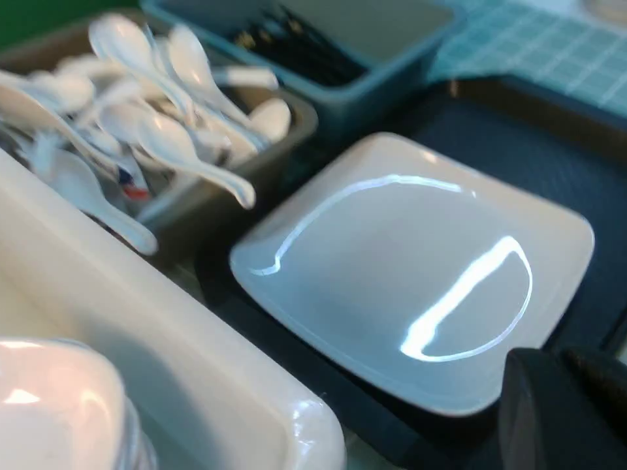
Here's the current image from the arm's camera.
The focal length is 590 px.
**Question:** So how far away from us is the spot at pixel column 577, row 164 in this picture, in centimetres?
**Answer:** 58.9 cm

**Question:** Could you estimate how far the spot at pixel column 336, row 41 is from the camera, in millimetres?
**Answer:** 761 mm

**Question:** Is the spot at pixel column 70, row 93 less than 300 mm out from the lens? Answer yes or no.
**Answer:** no

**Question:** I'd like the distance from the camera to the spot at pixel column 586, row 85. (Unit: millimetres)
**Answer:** 694 mm

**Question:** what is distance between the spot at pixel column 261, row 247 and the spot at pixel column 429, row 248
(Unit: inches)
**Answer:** 5.6 in

